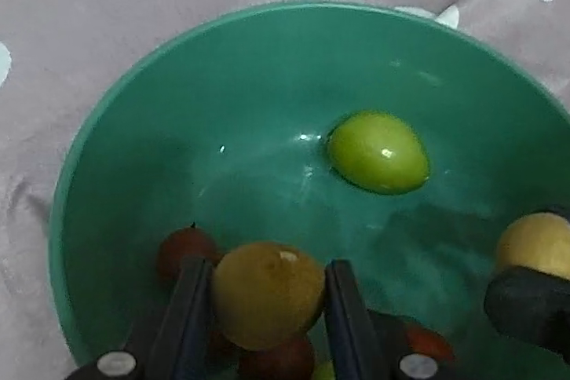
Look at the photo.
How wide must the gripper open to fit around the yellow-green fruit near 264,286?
approximately 2.5 cm
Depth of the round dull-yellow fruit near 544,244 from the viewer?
approximately 10.3 cm
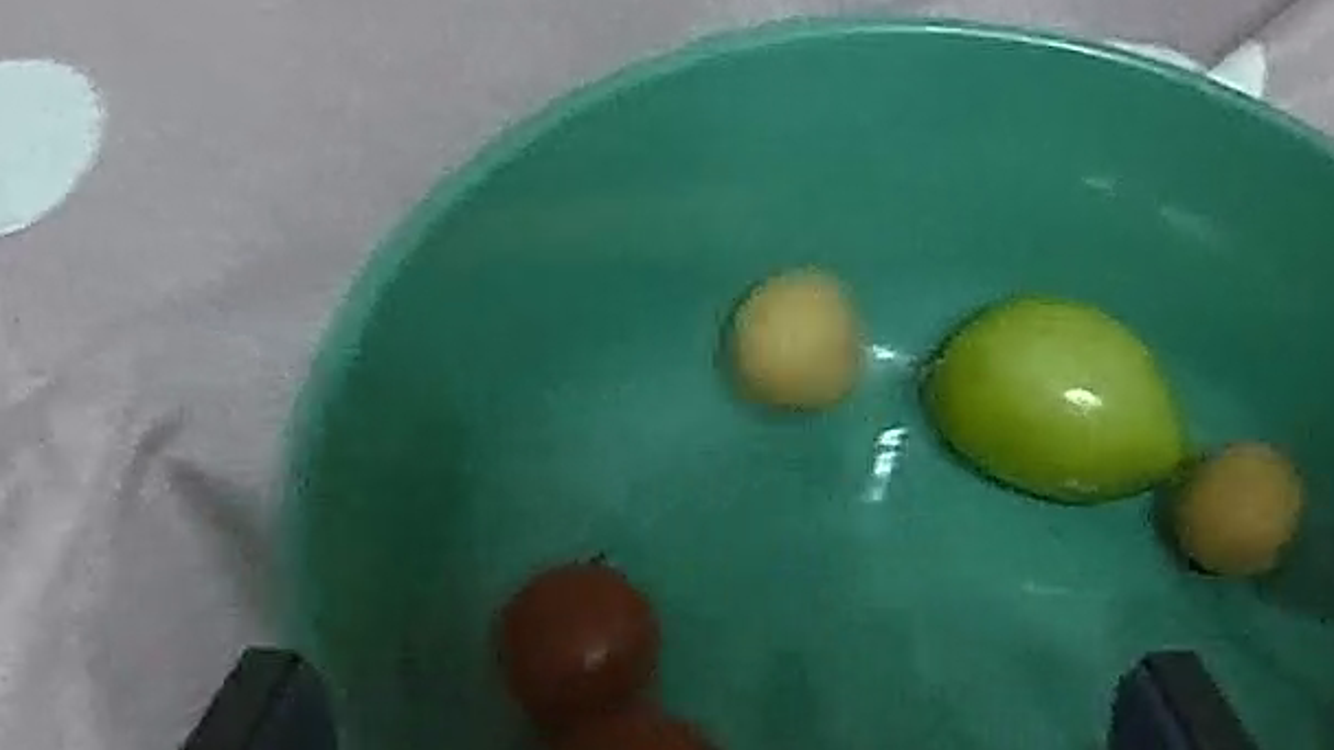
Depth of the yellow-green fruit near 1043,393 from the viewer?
approximately 25.1 cm
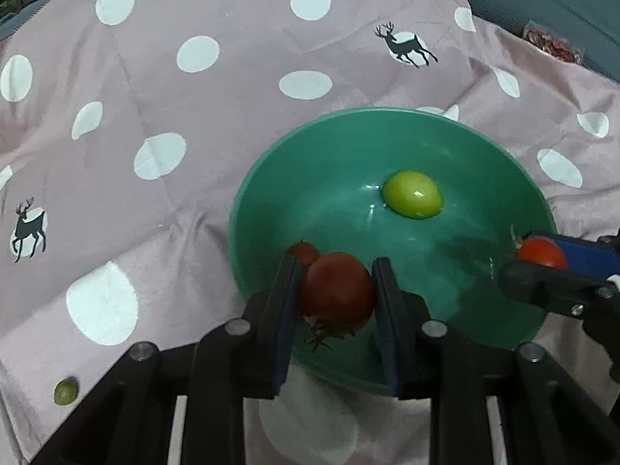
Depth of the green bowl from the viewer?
approximately 26.2 cm
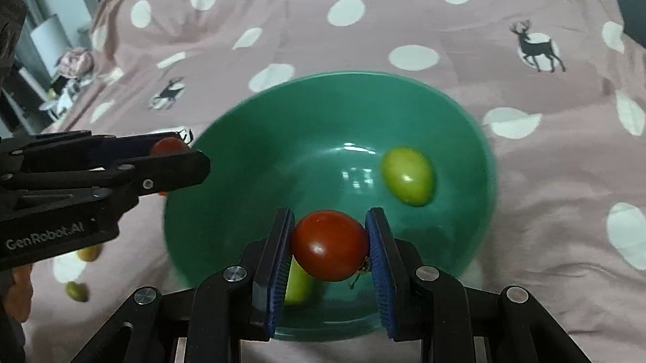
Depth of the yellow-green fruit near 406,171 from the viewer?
approximately 21.8 cm
